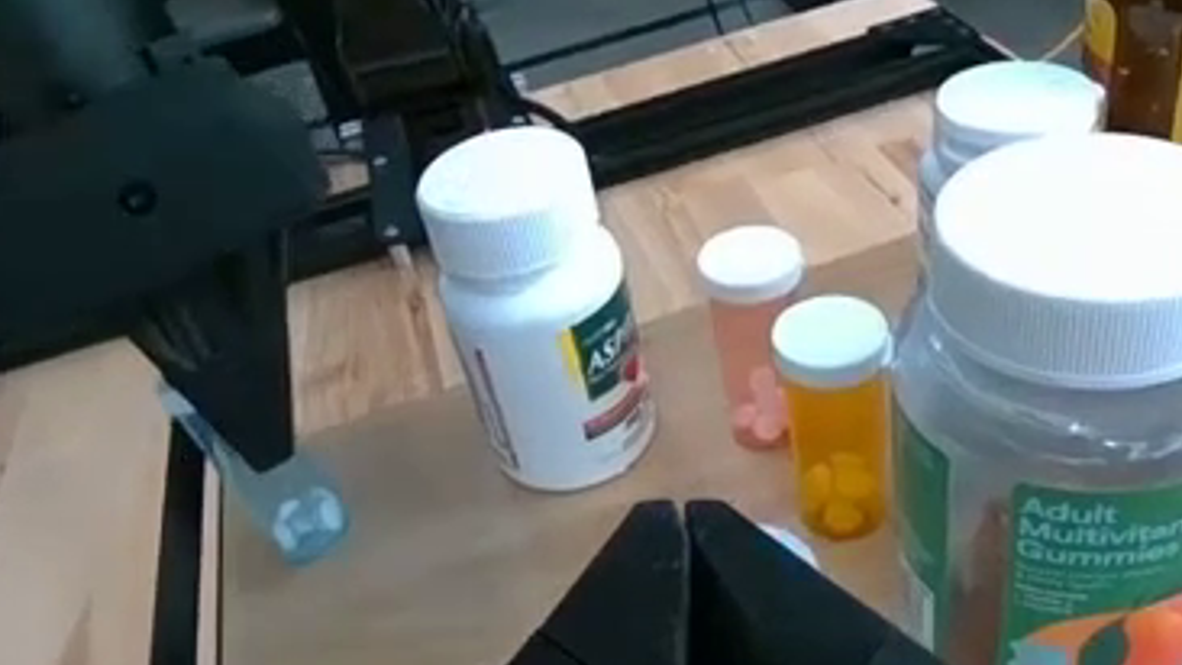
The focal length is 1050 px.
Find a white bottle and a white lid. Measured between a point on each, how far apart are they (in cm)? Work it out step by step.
White bottle: at (528, 253), depth ~ 25.2 cm
White lid: at (750, 259), depth ~ 26.9 cm
Offset across the image ~ 5.6 cm
Depth offset = 26.9 - 25.2 = 1.7 cm
Distance = sqrt(offset across the image**2 + depth offset**2) = sqrt(5.6**2 + 1.7**2) = 5.9 cm
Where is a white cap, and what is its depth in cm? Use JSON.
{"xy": [1096, 227], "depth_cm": 16.2}
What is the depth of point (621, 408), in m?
0.288
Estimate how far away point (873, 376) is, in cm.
23.4
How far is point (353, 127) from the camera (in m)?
0.841
